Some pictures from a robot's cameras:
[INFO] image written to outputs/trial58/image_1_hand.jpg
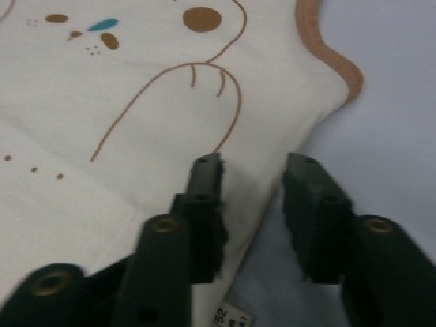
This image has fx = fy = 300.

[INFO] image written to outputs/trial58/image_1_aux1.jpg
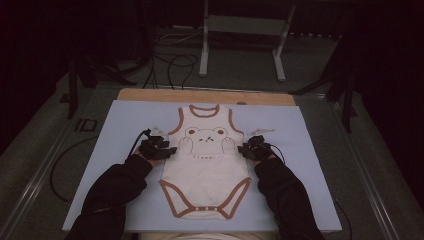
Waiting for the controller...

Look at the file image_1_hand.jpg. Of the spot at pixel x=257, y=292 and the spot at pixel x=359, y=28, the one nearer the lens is the spot at pixel x=257, y=292.
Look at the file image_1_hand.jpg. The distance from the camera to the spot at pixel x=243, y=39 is 14.7 cm.
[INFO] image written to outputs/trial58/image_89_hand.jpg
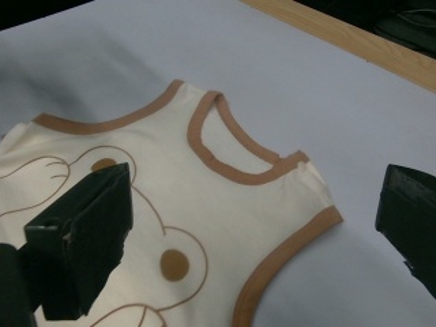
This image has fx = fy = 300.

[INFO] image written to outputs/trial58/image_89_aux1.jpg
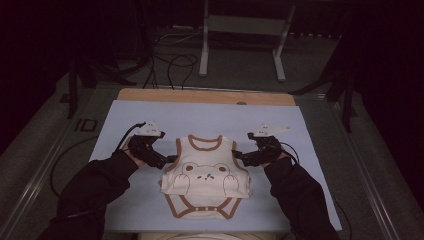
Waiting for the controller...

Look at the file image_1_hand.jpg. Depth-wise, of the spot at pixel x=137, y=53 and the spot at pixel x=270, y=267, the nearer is the spot at pixel x=270, y=267.
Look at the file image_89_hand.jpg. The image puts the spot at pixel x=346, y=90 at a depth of 31.0 cm.
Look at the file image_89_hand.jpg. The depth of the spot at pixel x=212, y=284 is 19.5 cm.
